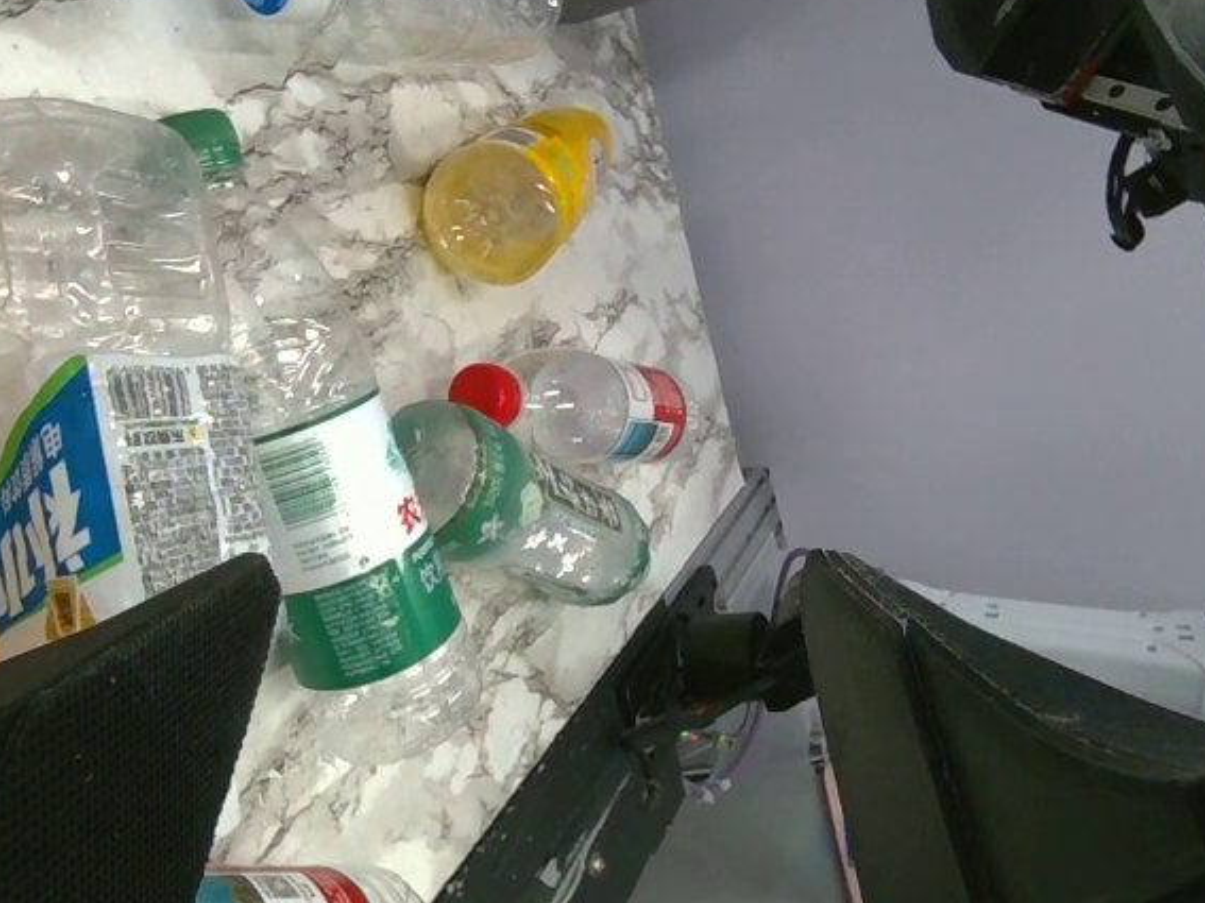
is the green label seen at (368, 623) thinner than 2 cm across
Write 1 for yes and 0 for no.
0
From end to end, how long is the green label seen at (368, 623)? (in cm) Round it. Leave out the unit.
6
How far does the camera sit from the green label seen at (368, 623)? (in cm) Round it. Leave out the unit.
31
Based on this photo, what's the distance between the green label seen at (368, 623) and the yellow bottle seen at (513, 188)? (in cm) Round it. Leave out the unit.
23
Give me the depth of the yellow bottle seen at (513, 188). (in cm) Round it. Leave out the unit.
43
